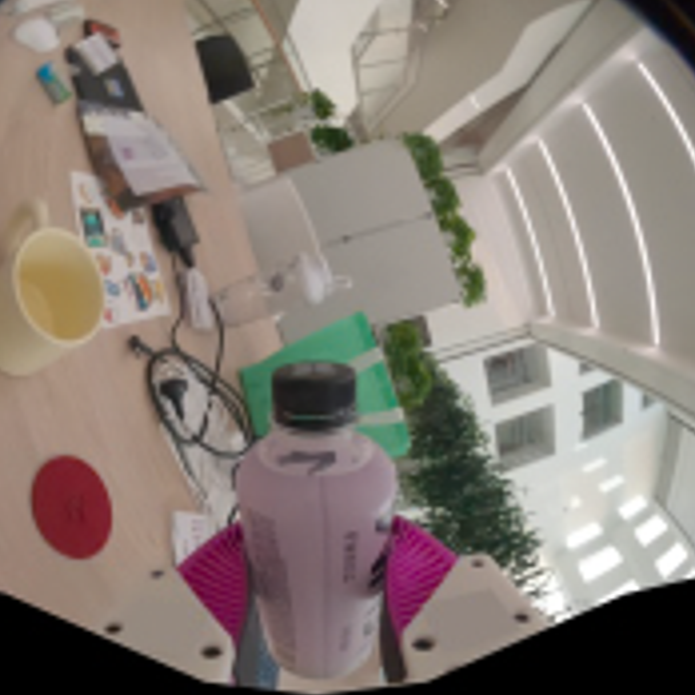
The photo places the pale purple plastic bottle at pixel column 317, row 533 at a depth of 8.7 cm.
The red round coaster at pixel column 77, row 505 sits 20.4 cm from the camera.
From where the picture was taken, the light wooden table at pixel column 29, row 413 is about 18.6 cm away.
The distance between the lens and the yellow cup at pixel column 37, row 305 is 20.7 cm.
Of the spot at column 417, row 253 and the spot at column 61, row 301, the one sitting further away is the spot at column 417, row 253.
